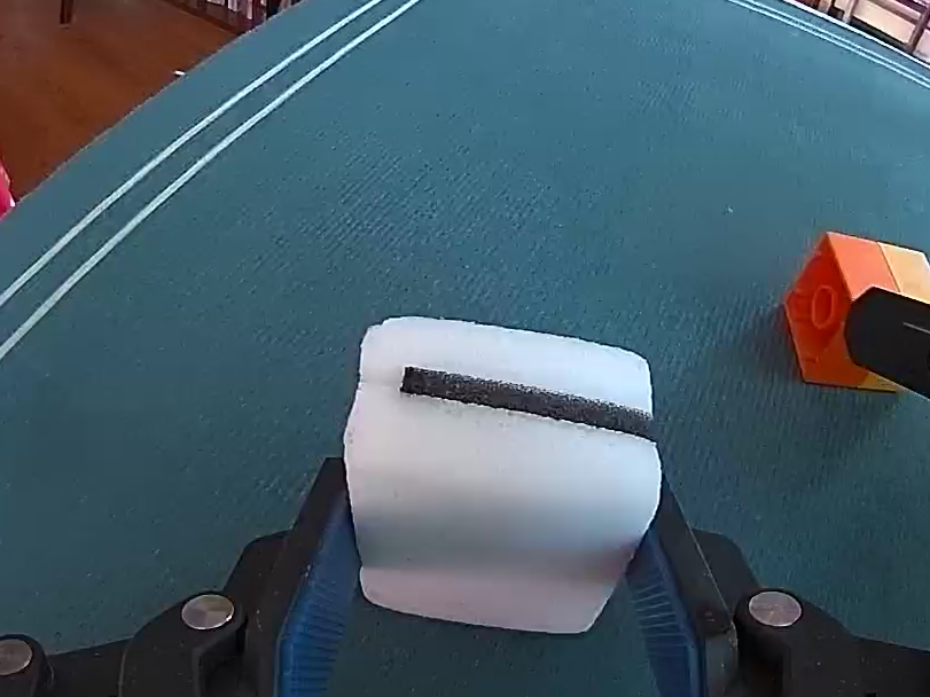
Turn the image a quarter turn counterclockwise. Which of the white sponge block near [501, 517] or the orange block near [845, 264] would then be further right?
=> The white sponge block.
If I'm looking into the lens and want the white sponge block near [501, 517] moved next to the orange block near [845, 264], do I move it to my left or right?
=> Left.
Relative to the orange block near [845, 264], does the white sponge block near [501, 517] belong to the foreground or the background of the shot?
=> The foreground.
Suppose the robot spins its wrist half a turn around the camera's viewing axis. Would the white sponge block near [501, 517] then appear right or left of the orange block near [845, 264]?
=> Right.
